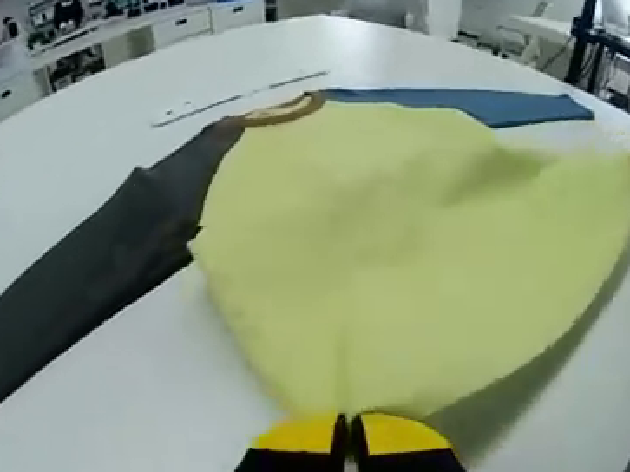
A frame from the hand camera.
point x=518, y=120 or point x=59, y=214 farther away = point x=518, y=120
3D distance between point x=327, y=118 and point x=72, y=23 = 564.5 centimetres
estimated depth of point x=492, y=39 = 394.2 centimetres
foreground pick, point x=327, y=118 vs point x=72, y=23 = point x=327, y=118
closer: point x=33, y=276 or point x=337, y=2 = point x=33, y=276
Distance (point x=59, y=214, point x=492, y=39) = 515.8 centimetres
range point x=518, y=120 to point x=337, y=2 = 280.0 centimetres
